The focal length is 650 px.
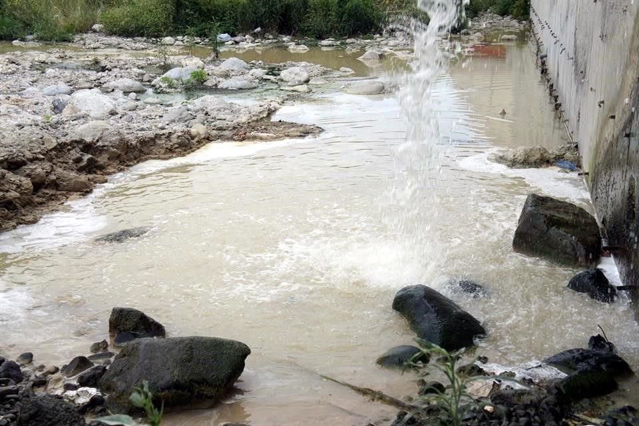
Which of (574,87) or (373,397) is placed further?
(574,87)

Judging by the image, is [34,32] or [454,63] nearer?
[454,63]

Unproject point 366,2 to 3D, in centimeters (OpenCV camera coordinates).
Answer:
(210, -944, 2905)

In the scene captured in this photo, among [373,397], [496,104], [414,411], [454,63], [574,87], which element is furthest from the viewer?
[454,63]

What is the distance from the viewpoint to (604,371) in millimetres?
4047

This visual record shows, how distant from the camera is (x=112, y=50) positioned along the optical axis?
84.0ft

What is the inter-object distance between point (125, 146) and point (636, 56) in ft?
23.3

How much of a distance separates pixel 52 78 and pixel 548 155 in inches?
534

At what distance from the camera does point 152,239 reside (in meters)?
6.91

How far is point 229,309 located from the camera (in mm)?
5383

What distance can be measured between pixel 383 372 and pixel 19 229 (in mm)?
4946

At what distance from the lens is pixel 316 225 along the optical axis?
7.09 m

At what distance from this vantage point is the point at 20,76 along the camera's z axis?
17.4m

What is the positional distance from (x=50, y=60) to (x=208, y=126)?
1255 cm

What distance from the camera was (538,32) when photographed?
74.1 feet

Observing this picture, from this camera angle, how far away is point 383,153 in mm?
9969

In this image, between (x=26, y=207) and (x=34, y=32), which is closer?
(x=26, y=207)

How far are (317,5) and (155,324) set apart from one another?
2662cm

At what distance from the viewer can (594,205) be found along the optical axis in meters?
7.37

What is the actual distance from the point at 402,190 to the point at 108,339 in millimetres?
4362

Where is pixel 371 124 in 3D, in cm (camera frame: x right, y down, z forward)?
(95, -161, 1182)

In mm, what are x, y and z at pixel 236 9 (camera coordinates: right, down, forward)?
(-3822, -9379, 29906)

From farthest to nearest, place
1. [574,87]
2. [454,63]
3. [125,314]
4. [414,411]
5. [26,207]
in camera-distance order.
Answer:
[454,63]
[574,87]
[26,207]
[125,314]
[414,411]
